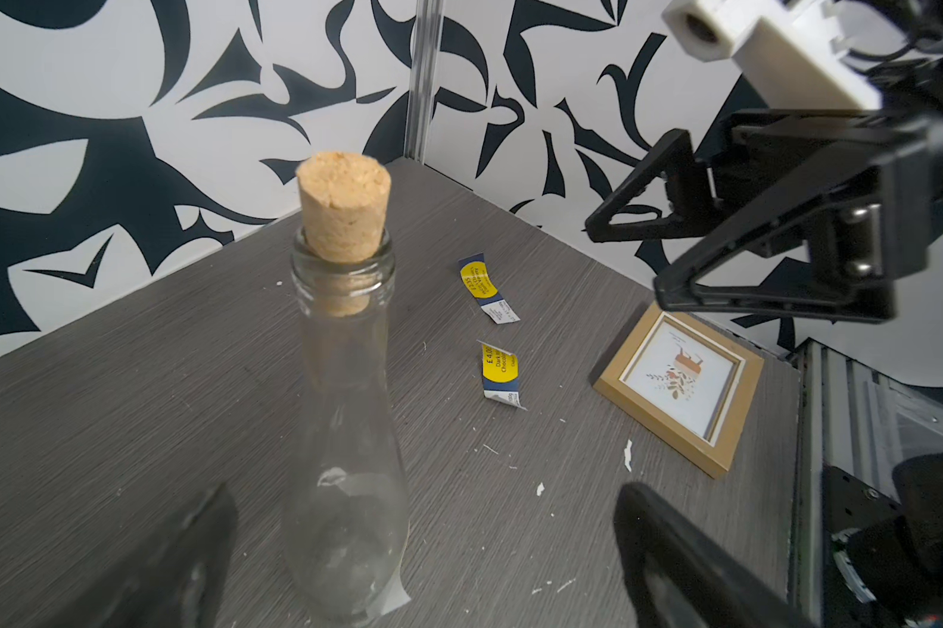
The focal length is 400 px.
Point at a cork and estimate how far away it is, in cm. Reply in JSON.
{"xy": [345, 183], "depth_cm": 9.4}
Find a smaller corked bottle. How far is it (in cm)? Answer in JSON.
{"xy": [345, 500], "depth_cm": 17.0}
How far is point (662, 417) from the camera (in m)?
0.44
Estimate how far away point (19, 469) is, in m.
0.35
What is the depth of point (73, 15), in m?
0.36
